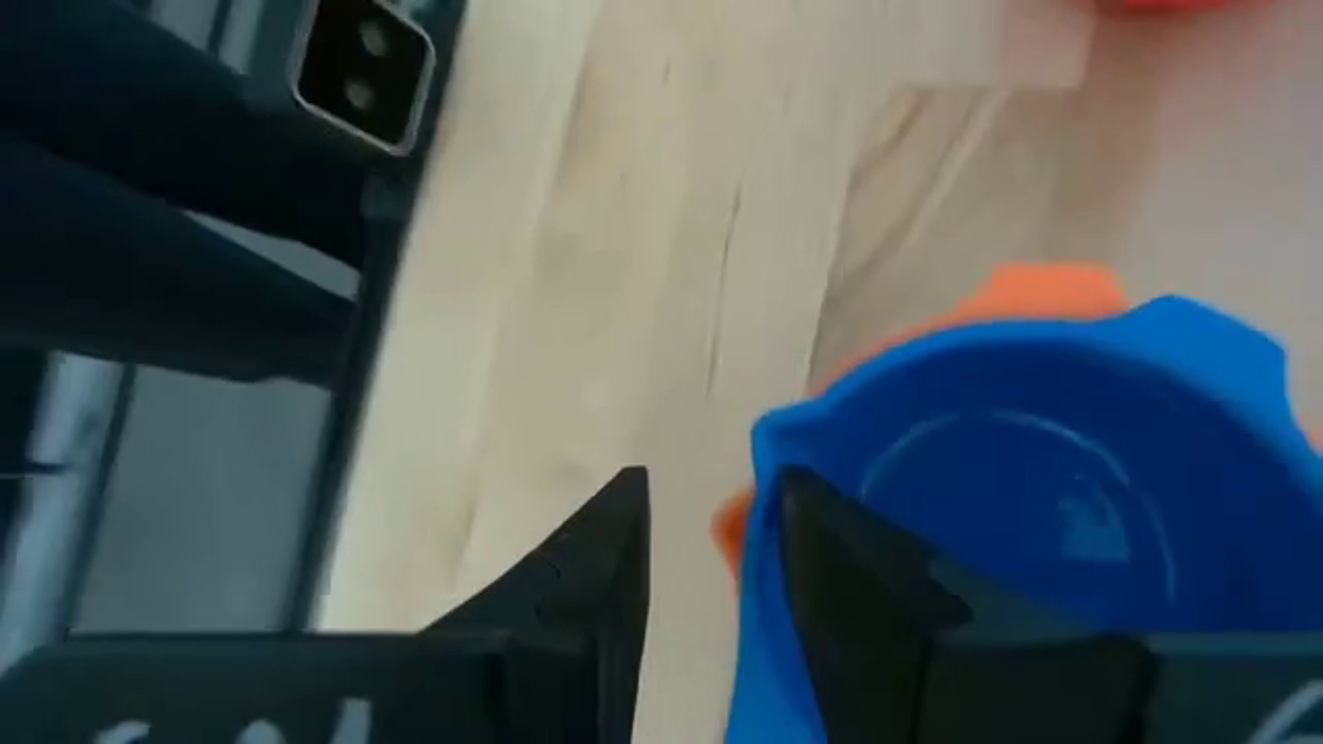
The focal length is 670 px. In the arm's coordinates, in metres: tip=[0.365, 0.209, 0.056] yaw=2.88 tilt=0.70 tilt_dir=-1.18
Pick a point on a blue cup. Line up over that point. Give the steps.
Blue cup: at (1034, 476)
Going straight down, the gripper lands at: (814, 493)
Offset right in the picture ≈ 0.047 m
Offset up in the picture ≈ 0.002 m
Picture right, in the arm's axes = (cos(yaw), sin(yaw)) = (cos(2.88), sin(2.88)) = (-0.966, 0.259)
Picture up, in the arm's axes = (-sin(yaw), cos(yaw)) = (-0.259, -0.966)
Move = offset right × picture right + offset up × picture up = 0.047 × (-0.966, 0.259) + 0.002 × (-0.259, -0.966) = (-0.046, 0.010) m
New position = tip + move = (0.365, 0.209) + (-0.046, 0.010) = (0.319, 0.219) m
Distance to move = √((-0.046)² + 0.010²) = 0.047 m
Lined up before the move (within 0.02 m)? 0.047 ≥ 0.02, so no
